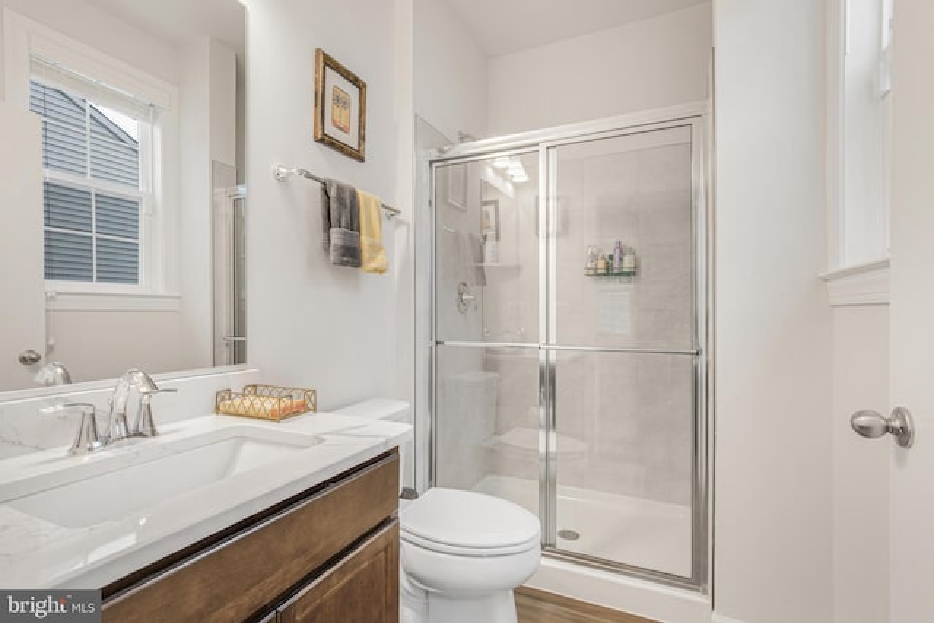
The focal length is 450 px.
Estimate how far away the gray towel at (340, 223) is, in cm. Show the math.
Edge pixels: (339, 181), (343, 266)
Physical size ≈ 29.6 cm
Size in pixels = √((343 - 339)² + (266 - 181)²) = 85 px
Distance from the camera = focal length × physical size / size in pixels = 450 × 29.6 / 85 = 156.7 cm
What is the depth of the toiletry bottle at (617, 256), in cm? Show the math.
Edge pixels: (619, 239), (616, 272)
Physical size ≈ 15.7 cm
Size in pixels = √((619 - 616)² + (272 - 239)²) = 33 px
Distance from the camera = focal length × physical size / size in pixels = 450 × 15.7 / 33 = 214.1 cm
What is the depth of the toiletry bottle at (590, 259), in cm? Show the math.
Edge pixels: (592, 245), (589, 275)
Physical size ≈ 14.3 cm
Size in pixels = √((592 - 589)² + (275 - 245)²) = 30 px
Distance from the camera = focal length × physical size / size in pixels = 450 × 14.3 / 30 = 214.5 cm
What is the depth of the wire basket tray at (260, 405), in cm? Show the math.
Edge pixels: (215, 398), (316, 407)
Physical size ≈ 27.1 cm
Size in pixels = √((316 - 215)² + (407 - 398)²) = 101 px
Distance from the camera = focal length × physical size / size in pixels = 450 × 27.1 / 101 = 120.7 cm
